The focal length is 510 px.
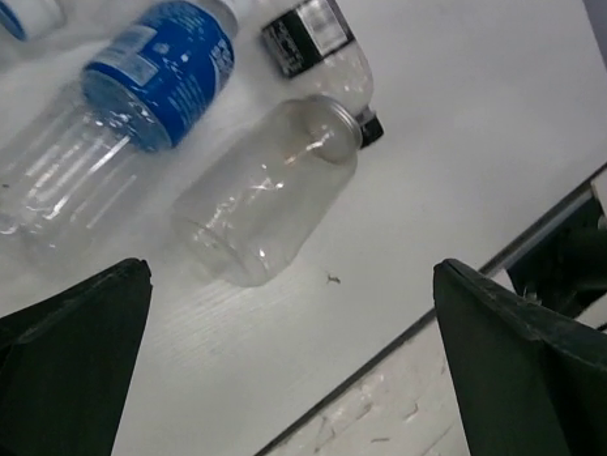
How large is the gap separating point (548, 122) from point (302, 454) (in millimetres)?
446

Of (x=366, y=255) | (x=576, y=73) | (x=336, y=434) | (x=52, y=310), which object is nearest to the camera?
(x=52, y=310)

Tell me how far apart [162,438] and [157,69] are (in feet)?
0.705

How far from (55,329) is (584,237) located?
0.544 meters

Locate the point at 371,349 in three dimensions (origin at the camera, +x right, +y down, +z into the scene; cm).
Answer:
(5.4, 9.5, 40.5)

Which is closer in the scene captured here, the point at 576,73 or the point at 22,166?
the point at 22,166

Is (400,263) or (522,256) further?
(522,256)

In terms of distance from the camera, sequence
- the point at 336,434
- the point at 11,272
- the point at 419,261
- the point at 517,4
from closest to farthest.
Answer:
the point at 11,272 → the point at 336,434 → the point at 419,261 → the point at 517,4

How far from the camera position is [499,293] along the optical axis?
111mm

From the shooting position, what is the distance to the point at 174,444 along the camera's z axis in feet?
1.036

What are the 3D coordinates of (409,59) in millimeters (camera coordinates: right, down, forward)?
(96, -153, 455)

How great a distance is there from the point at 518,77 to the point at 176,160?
0.402m

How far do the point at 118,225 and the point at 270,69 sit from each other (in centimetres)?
15.9

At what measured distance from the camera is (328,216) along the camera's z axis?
0.391 meters

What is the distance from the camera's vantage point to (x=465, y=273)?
12.6cm

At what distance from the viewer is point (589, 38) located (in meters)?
0.642

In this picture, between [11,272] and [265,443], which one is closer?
[11,272]

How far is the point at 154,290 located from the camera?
1.038 feet

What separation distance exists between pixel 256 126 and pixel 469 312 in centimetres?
27.2

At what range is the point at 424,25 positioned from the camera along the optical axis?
0.470 meters

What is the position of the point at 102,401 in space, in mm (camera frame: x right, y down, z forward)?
(-46, 40, 118)

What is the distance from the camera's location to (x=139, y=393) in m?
0.307

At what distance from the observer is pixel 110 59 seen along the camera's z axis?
10.22 inches
